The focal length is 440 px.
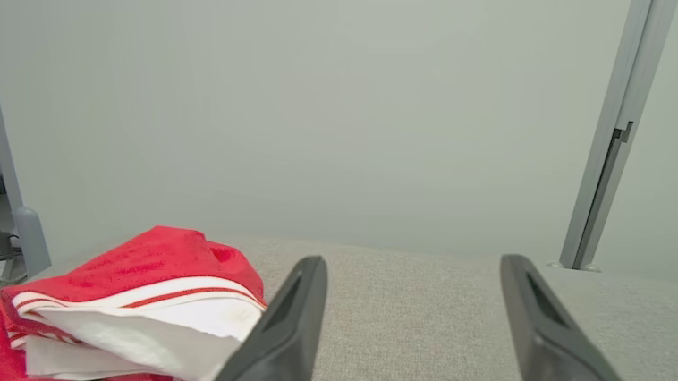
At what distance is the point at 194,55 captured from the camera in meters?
0.699

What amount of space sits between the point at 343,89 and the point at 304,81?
58mm

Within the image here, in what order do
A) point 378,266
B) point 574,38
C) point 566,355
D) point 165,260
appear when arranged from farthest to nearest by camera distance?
1. point 574,38
2. point 378,266
3. point 165,260
4. point 566,355

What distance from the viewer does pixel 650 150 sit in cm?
63.9

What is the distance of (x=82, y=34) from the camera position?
708 millimetres

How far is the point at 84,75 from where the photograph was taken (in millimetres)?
731

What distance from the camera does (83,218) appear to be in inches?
32.63

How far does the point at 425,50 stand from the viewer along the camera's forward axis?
646 millimetres

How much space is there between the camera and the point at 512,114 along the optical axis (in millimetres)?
655

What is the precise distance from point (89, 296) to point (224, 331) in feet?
0.288

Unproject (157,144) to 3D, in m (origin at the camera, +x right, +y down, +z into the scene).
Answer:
(-0.279, -0.070, 0.758)

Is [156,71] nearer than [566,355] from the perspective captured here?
No

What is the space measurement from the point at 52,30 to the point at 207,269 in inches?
22.99

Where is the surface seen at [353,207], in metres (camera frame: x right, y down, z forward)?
(0.026, 0.031, 0.748)

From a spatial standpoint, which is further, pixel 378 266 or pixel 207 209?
pixel 207 209

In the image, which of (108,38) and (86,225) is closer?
(108,38)

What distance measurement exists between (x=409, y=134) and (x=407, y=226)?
0.159m

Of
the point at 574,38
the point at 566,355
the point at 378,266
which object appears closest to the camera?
the point at 566,355

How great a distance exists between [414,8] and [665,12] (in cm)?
36.8

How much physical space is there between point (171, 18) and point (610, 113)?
2.185 ft

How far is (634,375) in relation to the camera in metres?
0.279

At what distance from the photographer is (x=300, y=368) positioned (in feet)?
0.268

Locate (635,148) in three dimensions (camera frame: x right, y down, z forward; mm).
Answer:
(475, -70, 643)
